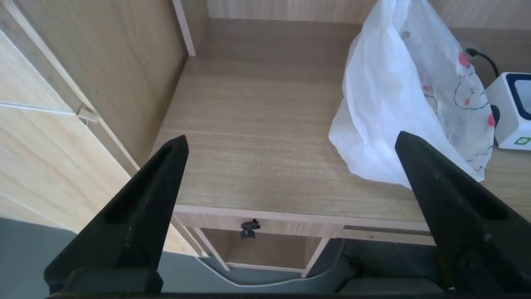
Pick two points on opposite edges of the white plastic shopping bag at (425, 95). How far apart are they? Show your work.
Actual span ≈ 23.1 cm
Edge pixels: (343, 79), (490, 108)
Span in the image = √((490 - 343)² + (108 - 79)²) = 150 px
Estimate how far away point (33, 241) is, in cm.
110.9
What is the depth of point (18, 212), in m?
0.90
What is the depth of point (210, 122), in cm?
46.6
